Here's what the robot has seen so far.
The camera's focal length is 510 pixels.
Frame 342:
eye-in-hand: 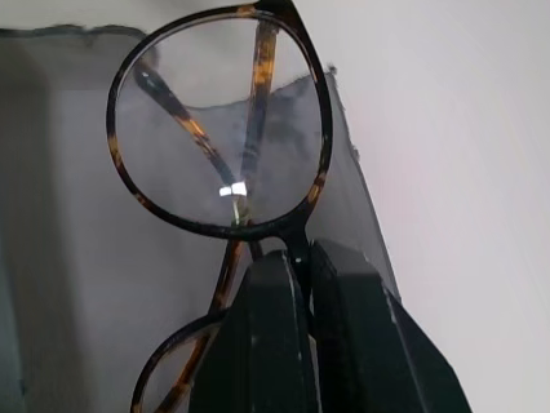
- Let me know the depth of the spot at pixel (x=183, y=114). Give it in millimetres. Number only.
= 126
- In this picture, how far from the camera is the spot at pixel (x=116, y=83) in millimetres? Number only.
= 119
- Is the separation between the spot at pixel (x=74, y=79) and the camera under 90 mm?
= No.
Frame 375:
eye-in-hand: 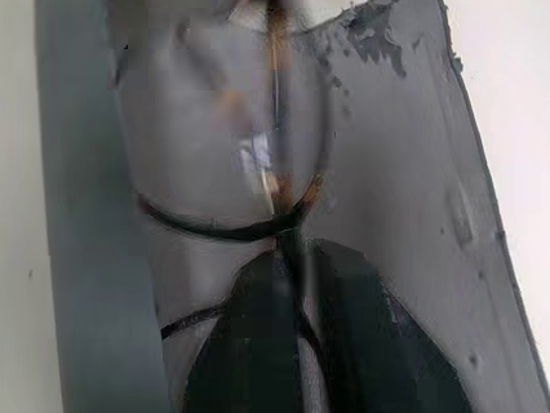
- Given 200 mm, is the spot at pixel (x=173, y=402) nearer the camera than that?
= Yes.
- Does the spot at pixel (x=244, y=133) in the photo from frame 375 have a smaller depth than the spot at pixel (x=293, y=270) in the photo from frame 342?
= No.
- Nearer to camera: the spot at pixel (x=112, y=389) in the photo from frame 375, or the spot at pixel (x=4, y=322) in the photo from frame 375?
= spot at pixel (x=112, y=389) in the photo from frame 375
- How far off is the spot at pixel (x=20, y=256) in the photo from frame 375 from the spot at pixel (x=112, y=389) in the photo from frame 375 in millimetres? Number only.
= 51
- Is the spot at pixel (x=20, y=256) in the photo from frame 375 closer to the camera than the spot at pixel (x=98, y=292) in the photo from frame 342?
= Yes.
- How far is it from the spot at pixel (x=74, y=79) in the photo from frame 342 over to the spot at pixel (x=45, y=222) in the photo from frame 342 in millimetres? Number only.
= 42
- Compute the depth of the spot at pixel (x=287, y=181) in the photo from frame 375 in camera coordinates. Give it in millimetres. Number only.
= 121
